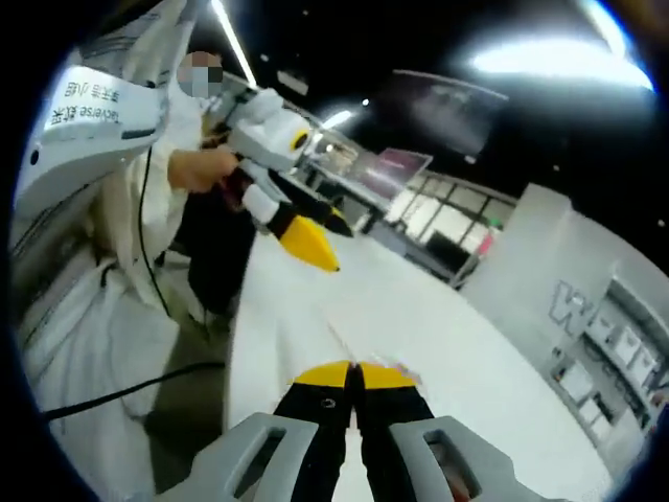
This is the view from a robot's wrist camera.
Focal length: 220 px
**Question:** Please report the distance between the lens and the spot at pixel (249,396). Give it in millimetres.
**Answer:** About 97 mm.

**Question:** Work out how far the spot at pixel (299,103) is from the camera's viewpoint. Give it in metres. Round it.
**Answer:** Roughly 4.69 m from the viewpoint.

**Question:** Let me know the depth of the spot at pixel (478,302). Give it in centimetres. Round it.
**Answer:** Roughly 250 cm from the viewpoint.

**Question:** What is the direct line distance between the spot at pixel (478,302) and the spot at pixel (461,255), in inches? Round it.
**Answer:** About 42 in apart.

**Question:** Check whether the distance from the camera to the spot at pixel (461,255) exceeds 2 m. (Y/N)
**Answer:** Y

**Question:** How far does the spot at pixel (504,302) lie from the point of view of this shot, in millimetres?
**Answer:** Roughly 2226 mm from the viewpoint.

